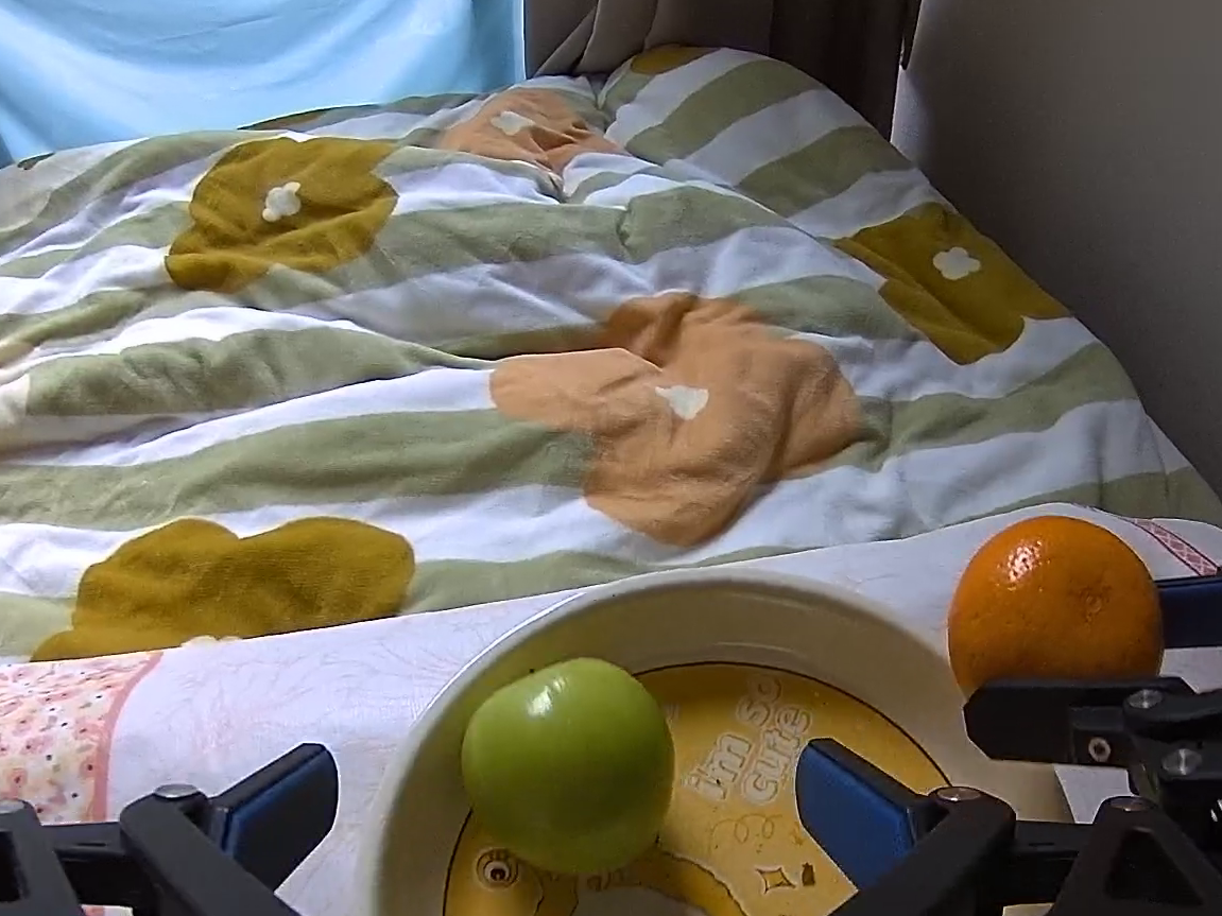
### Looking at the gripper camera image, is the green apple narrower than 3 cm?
no

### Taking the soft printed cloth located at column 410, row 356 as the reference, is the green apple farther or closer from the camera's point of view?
closer

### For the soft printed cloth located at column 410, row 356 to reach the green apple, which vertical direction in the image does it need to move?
down

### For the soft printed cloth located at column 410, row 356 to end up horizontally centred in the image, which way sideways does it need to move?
right

